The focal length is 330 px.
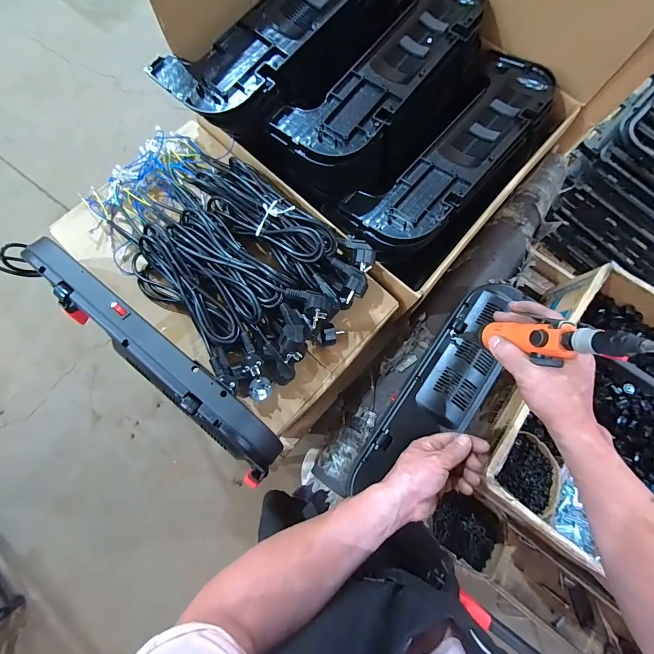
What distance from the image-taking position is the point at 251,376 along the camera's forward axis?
1.691 ft

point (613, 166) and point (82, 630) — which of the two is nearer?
point (613, 166)

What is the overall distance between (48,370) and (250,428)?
148.7 centimetres

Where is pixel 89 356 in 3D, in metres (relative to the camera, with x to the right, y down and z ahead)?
(-1.017, 0.123, 1.410)

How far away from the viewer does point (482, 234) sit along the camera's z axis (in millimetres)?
704

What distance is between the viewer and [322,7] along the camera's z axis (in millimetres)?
560

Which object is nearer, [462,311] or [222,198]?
[222,198]

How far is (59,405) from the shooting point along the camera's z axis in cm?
144.6

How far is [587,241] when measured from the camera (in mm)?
1503

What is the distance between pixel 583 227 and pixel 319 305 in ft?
5.216

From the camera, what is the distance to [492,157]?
603mm

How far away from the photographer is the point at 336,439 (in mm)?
611

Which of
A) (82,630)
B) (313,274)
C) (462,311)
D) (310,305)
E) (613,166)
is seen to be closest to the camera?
(310,305)

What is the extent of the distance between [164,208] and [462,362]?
60.2 cm

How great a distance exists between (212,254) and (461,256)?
1.631 feet

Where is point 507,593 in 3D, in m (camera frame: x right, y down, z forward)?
(0.389, 0.573, 0.756)

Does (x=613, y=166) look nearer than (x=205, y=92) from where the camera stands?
No

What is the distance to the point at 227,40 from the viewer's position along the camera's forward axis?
535 mm

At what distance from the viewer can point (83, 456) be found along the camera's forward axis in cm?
140.3

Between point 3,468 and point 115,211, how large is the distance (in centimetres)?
148.0

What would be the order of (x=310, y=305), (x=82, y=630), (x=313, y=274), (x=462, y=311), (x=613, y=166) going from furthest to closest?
(x=82, y=630) > (x=613, y=166) > (x=462, y=311) > (x=313, y=274) > (x=310, y=305)

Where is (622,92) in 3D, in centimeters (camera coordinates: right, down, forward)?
(55.4, -44.2, 62.4)

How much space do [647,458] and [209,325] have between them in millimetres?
917
